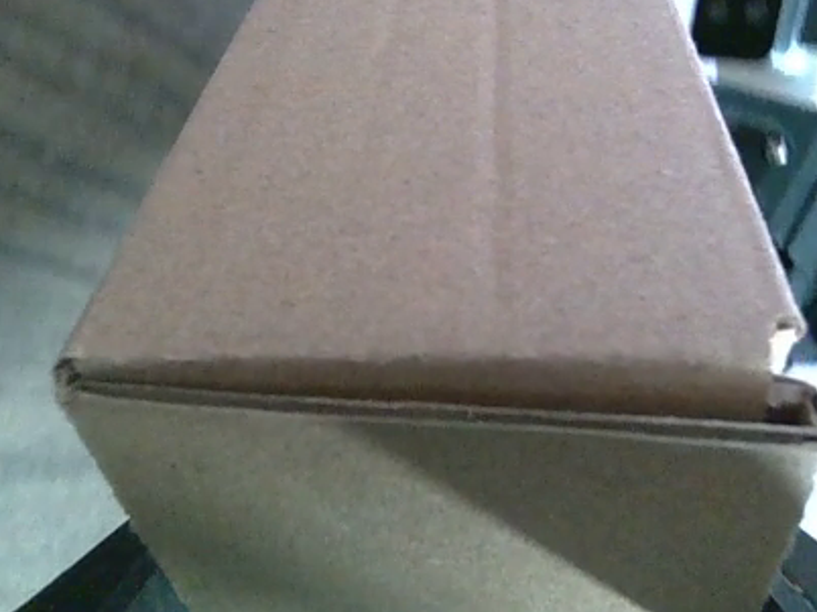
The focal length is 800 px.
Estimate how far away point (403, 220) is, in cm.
6.3
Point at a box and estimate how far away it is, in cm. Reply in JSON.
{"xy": [417, 383], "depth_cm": 5.3}
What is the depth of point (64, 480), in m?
0.172
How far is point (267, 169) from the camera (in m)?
0.069
